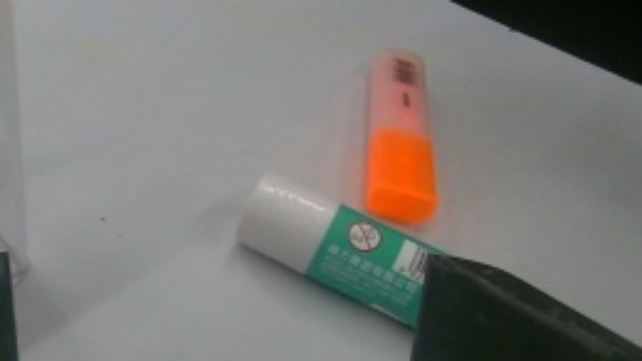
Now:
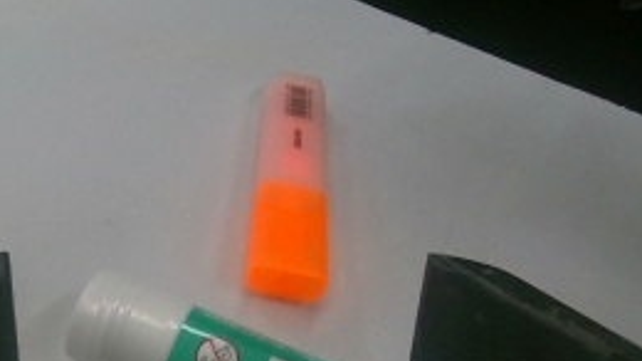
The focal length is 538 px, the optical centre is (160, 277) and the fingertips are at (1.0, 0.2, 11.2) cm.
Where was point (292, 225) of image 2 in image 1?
[404, 162]
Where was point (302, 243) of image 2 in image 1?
[414, 175]
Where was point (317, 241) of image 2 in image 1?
[426, 174]
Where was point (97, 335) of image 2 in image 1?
[270, 213]
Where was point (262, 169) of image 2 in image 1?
[376, 120]
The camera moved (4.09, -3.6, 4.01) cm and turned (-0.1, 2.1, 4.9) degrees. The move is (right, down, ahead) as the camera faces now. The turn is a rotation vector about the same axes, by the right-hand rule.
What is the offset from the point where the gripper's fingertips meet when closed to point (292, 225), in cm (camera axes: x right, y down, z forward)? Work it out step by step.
In image 1: (404, 162)
Lens distortion: small
With the camera's turn undone = (404, 162) rotated by (0.1, -2.1, -4.9) degrees = (370, 144)
Disparity in y = 144 − 225 = -81 px
Pixels from centre = 144 − 277 = -133 px
Depth = (focal length × move down − pixels from centre × move ahead) / disparity = (538 × (-3.6) − (-133) × 4.01) / (-81) = (-1936.8 − (-533.33)) / (-81) = -1403.47 / (-81) = 17.3 cm
Right of the camera = (x − centre x) × depth / focal length = (292 − 160) × 17.3 / 538 = 4.2 cm
Down from the camera = (y − centre y) × depth / focal length = (225 − 277) × 17.3 / 538 = -1.7 cm
Offset = (right, down, depth) − fingertips = (4.2, -1.7, 17.3) − (1.0, 0.2, 11.2) = (3.2, -1.9, 6.1) cm
Is that point where the fingertips would close? no
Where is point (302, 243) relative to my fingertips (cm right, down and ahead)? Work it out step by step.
In image 1: (414, 175)
Lens distortion: small
With the camera's turn undone = (414, 175) rotated by (0.1, -2.1, -4.9) degrees = (381, 156)
Disparity in y = 156 − 243 = -87 px
Pixels from centre = 156 − 277 = -121 px
Depth = (focal length × move down − pixels from centre × move ahead) / disparity = (538 × (-3.6) − (-121) × 4.01) / (-87) = (-1936.8 − (-485.21)) / (-87) = -1451.59 / (-87) = 16.7 cm
Right of the camera = (x − centre x) × depth / focal length = (302 − 160) × 16.7 / 538 = 4.4 cm
Down from the camera = (y − centre y) × depth / focal length = (243 − 277) × 16.7 / 538 = -1.1 cm
Offset = (right, down, depth) − fingertips = (4.4, -1.1, 16.7) − (1.0, 0.2, 11.2) = (3.4, -1.3, 5.5) cm
Is that point where the fingertips would close? no
